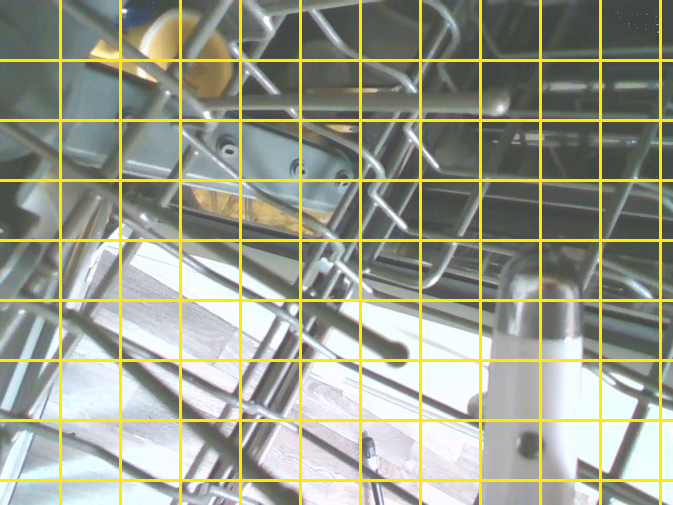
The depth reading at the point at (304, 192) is 258 mm.
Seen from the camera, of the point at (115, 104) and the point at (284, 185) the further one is the point at (284, 185).
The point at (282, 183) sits 249 mm from the camera.
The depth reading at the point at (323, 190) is 264 mm.
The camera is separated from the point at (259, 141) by 236 mm.
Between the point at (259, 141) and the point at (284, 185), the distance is 22 mm.
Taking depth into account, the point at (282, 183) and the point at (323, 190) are 22 mm apart.
